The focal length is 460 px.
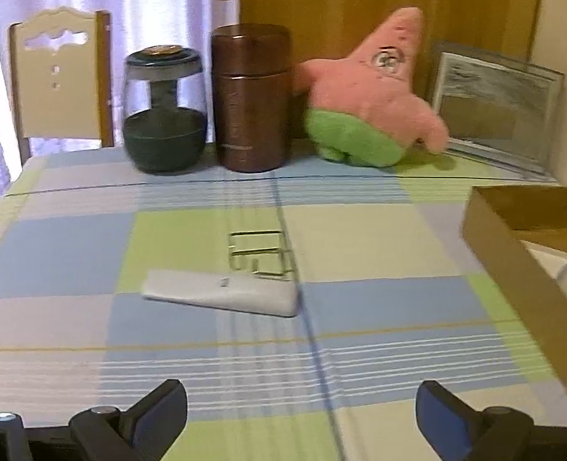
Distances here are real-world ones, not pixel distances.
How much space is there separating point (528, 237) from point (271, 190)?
332 mm

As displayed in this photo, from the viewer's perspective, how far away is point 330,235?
50.6cm

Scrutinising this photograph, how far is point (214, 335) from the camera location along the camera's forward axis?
0.380 metres

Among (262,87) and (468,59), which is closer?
(262,87)

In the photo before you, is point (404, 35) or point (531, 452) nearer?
point (531, 452)

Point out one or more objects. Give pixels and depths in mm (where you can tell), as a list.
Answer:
- worktop [205,439]: 294 mm
- bent wire stand [258,253]
- dark glass jar [165,111]
- brown canister [252,99]: 580 mm
- chair [61,77]: 1141 mm
- pink star plush [371,92]: 577 mm

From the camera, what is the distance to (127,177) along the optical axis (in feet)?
1.994

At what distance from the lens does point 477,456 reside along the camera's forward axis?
2.86 inches

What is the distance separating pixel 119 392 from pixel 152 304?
0.100 meters

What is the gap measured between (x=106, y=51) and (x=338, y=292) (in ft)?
3.354

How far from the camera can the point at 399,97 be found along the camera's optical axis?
0.590m

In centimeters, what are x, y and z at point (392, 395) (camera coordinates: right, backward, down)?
(8.4, -32.9, 12.6)

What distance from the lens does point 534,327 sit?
371 millimetres

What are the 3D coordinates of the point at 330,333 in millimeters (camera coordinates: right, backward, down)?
(40, -385, 88)

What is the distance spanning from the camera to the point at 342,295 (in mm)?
425

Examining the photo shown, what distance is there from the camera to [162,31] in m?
1.369

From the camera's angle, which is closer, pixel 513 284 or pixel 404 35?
pixel 513 284

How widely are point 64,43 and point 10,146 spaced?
1.725 ft
